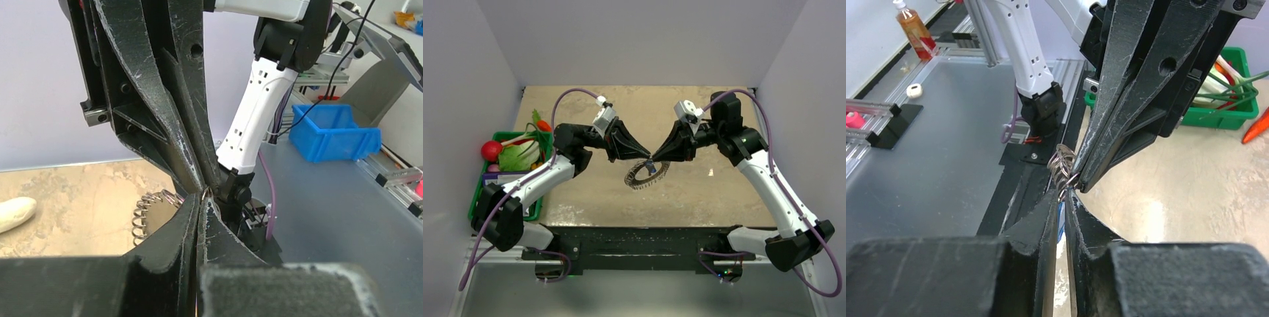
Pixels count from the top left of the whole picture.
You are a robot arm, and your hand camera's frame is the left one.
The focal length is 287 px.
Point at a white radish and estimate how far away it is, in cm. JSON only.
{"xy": [2, 218], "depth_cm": 50.0}
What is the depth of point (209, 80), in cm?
74.4
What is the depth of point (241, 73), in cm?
76.1
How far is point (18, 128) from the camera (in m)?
0.657
